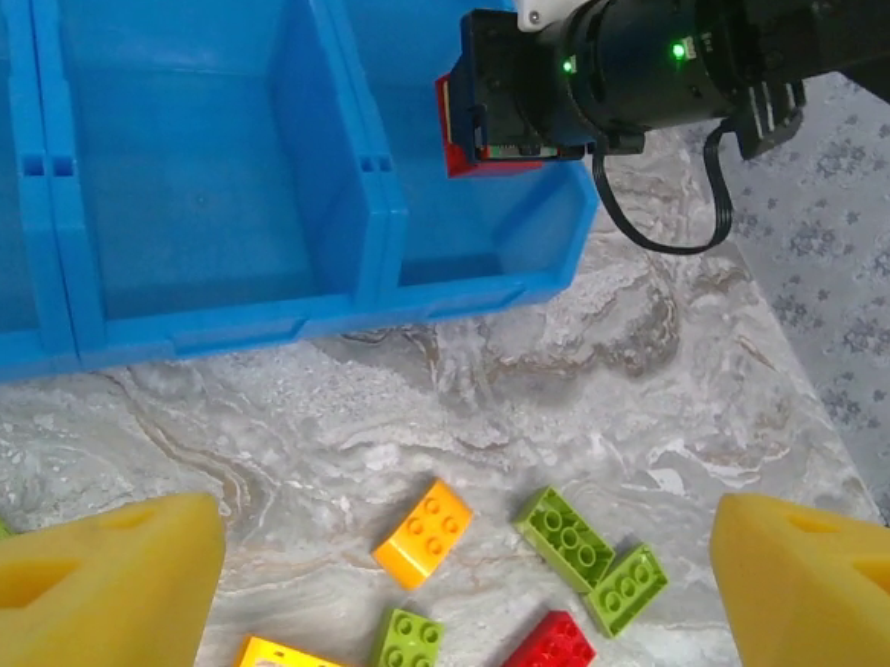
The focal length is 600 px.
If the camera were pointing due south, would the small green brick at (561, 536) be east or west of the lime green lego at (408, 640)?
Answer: west
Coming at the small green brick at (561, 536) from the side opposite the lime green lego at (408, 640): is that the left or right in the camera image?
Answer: right
